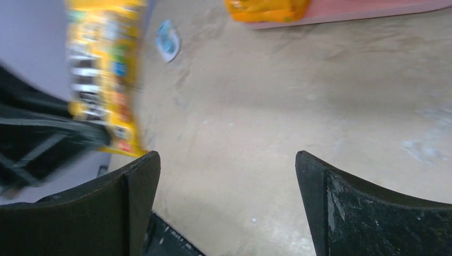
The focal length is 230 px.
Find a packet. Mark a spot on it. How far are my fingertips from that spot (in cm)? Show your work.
Where the fingertips would meet: pixel (227, 155), depth: about 15.0 cm
Packet: pixel (104, 36), depth: about 15.7 cm
Ahead = object depth - fingertip depth = 15.7 - 15.0 = 0.7 cm
Right of the fingertips: about -8.5 cm
Down from the fingertips: about -8.1 cm
Total distance = sqrt(ahead^2 + right^2 + down^2) = sqrt(0.7^2 + (-8.5)^2 + (-8.1)^2) = 11.8 cm
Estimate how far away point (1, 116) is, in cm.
16.3
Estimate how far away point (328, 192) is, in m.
0.10
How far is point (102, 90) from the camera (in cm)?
16.4
